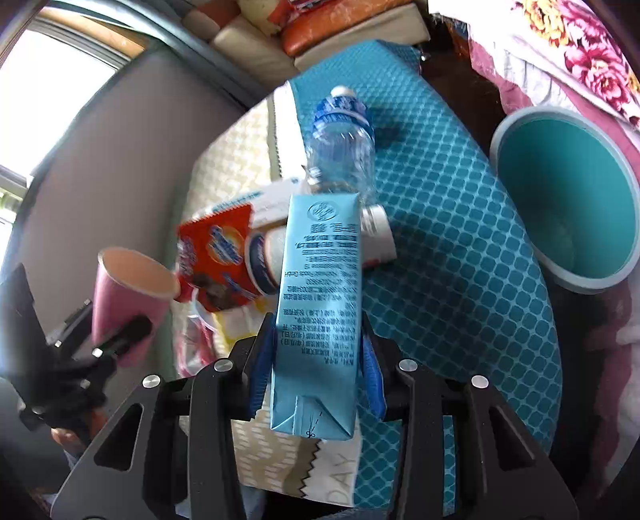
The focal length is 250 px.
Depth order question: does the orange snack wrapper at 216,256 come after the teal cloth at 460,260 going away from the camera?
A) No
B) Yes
B) Yes
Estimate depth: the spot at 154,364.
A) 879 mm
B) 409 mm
B) 409 mm
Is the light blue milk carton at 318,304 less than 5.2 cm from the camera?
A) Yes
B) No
B) No
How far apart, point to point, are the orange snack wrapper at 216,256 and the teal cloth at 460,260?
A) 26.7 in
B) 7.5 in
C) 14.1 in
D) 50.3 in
B) 7.5 in
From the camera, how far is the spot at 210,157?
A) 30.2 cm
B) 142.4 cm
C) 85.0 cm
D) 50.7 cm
D) 50.7 cm
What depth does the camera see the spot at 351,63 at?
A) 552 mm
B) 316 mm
B) 316 mm
